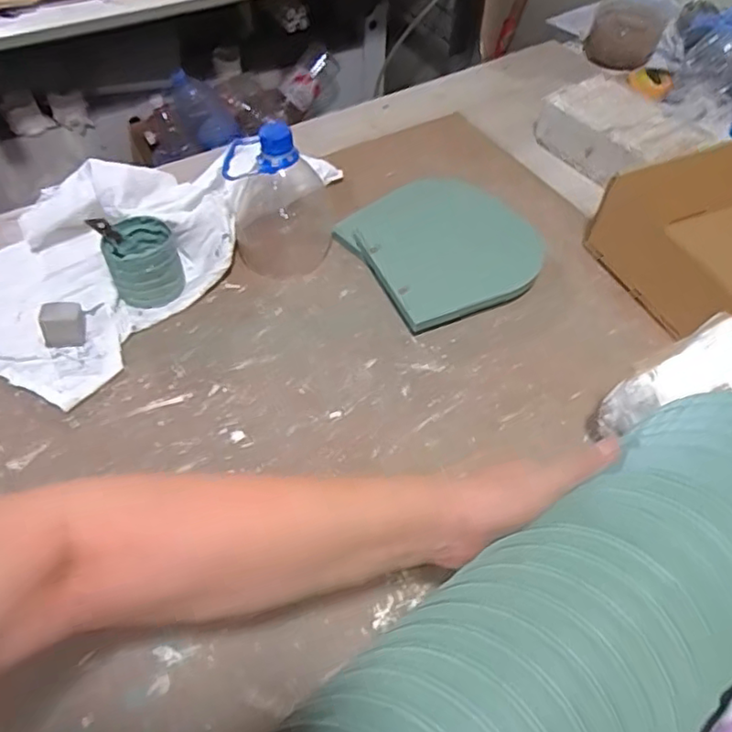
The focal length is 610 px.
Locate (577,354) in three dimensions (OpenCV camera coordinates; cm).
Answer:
(20.1, -1.1, 58.4)

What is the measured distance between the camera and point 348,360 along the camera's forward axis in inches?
22.57

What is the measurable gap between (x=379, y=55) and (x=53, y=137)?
0.923 m

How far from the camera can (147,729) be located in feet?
1.263

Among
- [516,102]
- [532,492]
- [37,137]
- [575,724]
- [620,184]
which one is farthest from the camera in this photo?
[37,137]

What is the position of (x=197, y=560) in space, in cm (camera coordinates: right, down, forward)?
(-8.5, 9.7, 30.8)

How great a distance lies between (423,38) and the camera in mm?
1612

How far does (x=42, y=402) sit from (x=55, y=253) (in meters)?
0.193

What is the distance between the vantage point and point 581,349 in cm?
58.9

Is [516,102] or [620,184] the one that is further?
[516,102]

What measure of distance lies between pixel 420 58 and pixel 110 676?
1650 millimetres

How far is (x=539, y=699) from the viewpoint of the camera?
0.968 ft

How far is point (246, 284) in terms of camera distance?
63.6 centimetres

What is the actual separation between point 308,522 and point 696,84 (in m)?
0.880

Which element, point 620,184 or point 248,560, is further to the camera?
point 620,184

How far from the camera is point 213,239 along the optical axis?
25.08 inches

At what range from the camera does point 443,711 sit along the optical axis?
11.43 inches

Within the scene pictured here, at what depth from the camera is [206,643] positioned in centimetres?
41.8

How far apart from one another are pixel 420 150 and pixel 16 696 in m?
0.698

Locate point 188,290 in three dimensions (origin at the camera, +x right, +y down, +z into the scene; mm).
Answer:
(-177, -75, 611)

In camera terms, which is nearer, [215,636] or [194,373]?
[215,636]

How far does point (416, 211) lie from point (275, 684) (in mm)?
478

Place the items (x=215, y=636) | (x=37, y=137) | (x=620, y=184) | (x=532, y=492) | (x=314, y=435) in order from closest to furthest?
(x=532, y=492) < (x=215, y=636) < (x=314, y=435) < (x=620, y=184) < (x=37, y=137)
